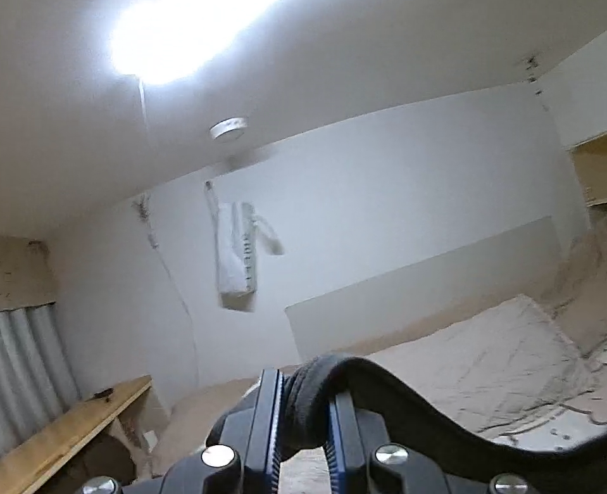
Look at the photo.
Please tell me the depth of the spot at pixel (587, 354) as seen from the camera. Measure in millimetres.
856 millimetres
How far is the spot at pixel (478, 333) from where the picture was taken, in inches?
41.1 inches
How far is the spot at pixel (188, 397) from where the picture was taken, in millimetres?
1300 millimetres
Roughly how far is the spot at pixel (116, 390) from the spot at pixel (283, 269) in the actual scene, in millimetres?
734 millimetres
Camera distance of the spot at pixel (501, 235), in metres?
1.360 metres
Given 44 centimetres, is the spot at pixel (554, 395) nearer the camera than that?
no
